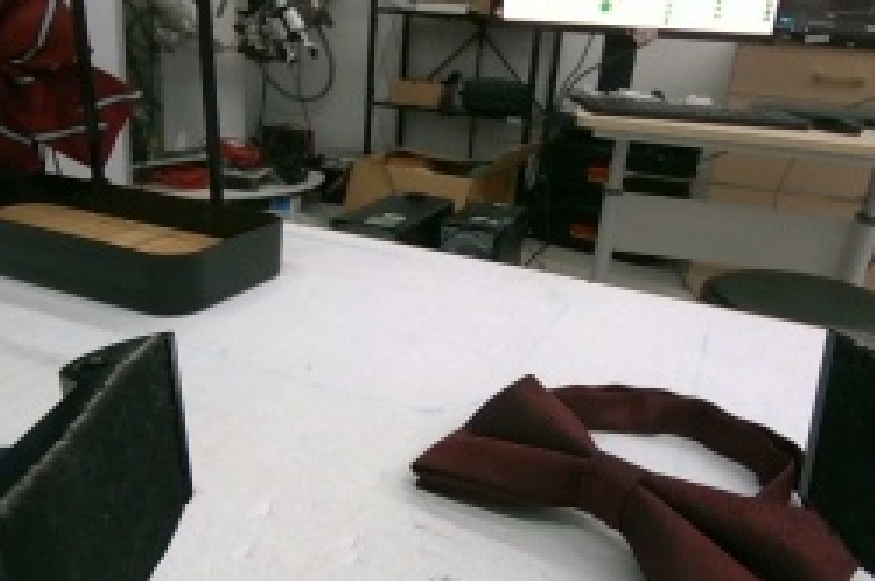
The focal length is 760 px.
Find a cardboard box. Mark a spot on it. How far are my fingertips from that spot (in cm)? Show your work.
Where the fingertips would meet: pixel (476, 386), depth ~ 11.2 cm
Cardboard box: pixel (397, 173), depth ~ 271.0 cm
Forward = object depth - fingertip depth = 271.0 - 11.2 = 259.8 cm
Right of the fingertips ~ -7.8 cm
Down from the fingertips ~ -60.5 cm
Straight-line distance = sqrt(forward**2 + right**2 + down**2) = sqrt(259.8**2 + (-7.8)**2 + (-60.5)**2) = 266.9 cm
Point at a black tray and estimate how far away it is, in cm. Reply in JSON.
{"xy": [124, 278], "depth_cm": 35.1}
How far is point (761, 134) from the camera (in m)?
1.351
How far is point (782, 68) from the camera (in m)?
2.206
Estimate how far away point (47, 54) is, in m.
0.456
